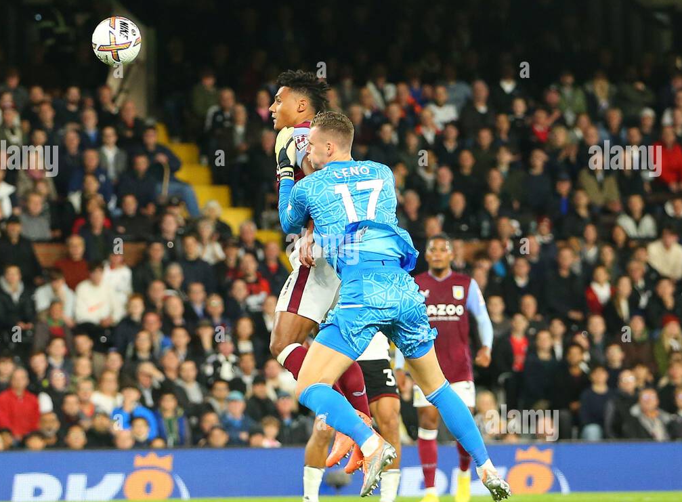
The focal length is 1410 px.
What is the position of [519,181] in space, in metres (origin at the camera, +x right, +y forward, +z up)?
(2.66, 21.08, 1.03)

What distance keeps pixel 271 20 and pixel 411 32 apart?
2433 mm

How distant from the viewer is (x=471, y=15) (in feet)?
81.2

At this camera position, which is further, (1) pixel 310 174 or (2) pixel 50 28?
(2) pixel 50 28

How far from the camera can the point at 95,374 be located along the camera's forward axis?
16.9 metres

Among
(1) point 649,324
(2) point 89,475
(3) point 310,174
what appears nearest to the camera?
(3) point 310,174

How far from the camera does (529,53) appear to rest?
2441cm

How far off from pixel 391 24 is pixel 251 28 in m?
2.67

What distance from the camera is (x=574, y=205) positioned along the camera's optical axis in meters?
21.0

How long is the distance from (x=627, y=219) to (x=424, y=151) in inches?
129

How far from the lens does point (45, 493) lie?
601 inches

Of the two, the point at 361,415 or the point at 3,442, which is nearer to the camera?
the point at 361,415

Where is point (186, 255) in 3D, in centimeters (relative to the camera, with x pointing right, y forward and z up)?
(-203, 1854, -5)

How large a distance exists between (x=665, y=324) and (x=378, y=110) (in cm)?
539

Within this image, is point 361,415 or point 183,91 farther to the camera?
point 183,91

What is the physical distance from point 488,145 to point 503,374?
4.51 m

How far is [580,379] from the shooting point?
59.8 ft

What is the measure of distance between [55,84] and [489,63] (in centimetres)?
744

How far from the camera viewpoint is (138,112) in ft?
74.0

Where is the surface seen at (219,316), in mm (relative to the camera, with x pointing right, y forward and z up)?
(-1571, 18124, -846)

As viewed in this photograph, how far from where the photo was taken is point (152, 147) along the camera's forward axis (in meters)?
19.8

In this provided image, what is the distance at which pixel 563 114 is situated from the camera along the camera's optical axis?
22.8m

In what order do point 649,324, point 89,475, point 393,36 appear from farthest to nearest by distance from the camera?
point 393,36
point 649,324
point 89,475
